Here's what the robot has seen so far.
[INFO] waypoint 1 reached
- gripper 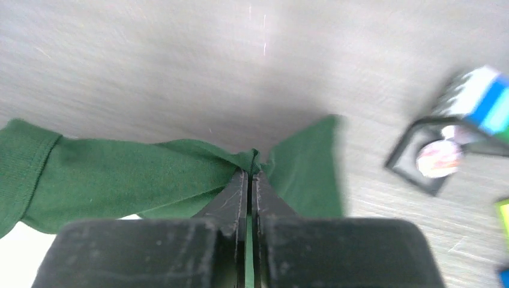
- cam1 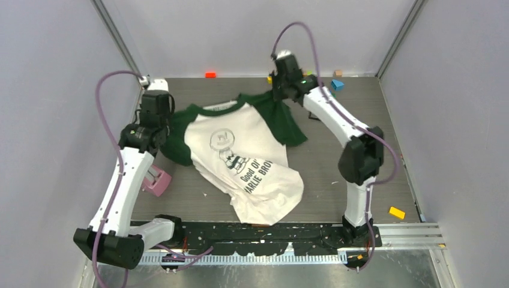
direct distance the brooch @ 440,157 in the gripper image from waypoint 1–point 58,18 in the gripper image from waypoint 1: 53 cm
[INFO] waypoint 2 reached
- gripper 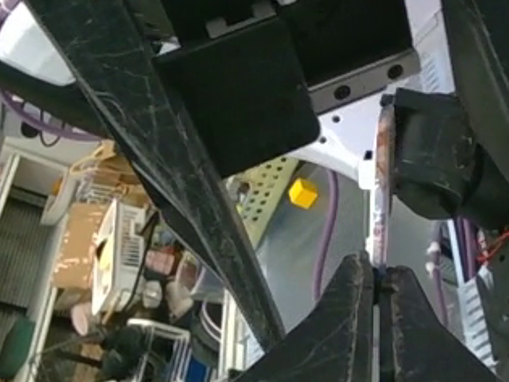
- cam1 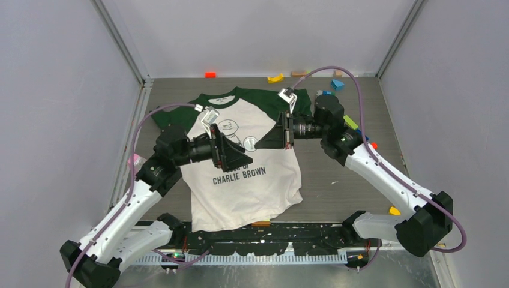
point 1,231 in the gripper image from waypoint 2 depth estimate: 442 cm
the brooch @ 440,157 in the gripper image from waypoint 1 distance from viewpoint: 32 cm
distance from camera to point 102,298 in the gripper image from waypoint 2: 313 cm
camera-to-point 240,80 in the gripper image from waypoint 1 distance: 34 cm
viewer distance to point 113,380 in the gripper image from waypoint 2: 301 cm
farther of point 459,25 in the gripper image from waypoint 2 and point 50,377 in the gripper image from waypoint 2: point 50,377 in the gripper image from waypoint 2
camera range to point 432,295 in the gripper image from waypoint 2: 63 cm
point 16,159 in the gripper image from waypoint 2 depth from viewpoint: 461 cm
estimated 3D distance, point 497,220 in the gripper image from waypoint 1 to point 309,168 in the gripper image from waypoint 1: 26 cm
